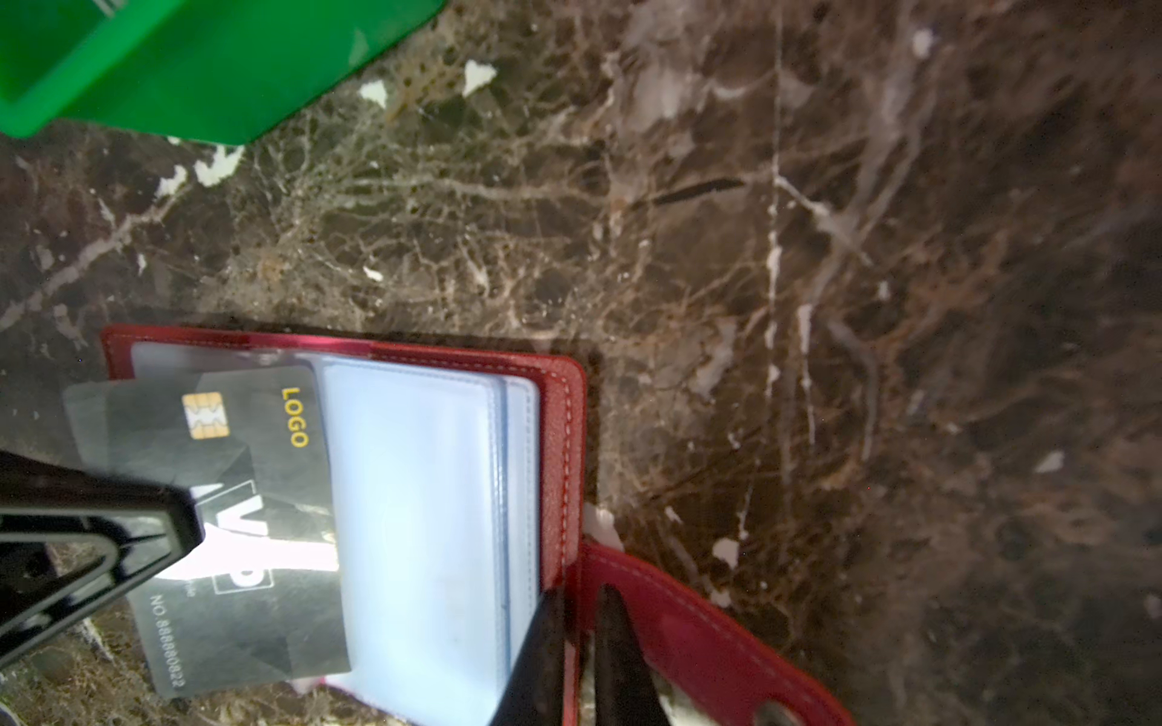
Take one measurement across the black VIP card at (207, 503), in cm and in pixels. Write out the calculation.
Actual size ~ 8.6 cm
Edges: (188, 376), (235, 685)
Size in pixels = sqrt((235 - 188)**2 + (685 - 376)**2) = 313 px
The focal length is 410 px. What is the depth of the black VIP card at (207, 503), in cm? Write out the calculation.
Distance from the camera = focal length * actual size / size in pixels = 410 * 8.6 / 313 = 11.3 cm
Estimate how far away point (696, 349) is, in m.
0.084
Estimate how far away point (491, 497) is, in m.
0.090
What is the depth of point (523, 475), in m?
0.089
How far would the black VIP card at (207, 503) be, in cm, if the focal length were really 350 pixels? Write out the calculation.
Distance from the camera = focal length * actual size / size in pixels = 350 * 8.6 / 313 = 9.6 cm
